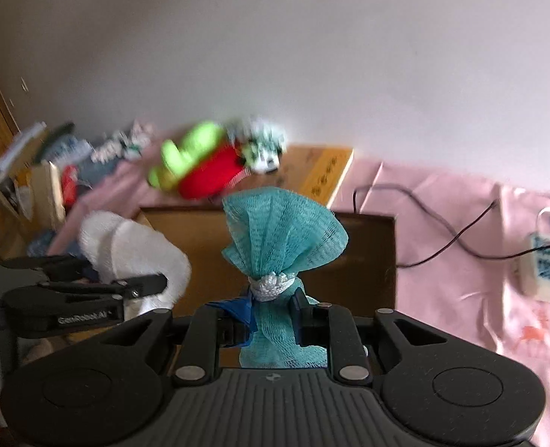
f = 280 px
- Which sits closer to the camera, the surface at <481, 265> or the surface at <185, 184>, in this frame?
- the surface at <481, 265>
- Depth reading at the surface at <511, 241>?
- 30 cm
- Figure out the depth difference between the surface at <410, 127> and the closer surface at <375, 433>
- 38 cm
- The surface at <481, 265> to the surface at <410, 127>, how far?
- 26 cm
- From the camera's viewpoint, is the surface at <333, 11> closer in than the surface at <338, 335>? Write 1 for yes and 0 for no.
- 0
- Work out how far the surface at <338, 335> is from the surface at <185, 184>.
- 49 cm
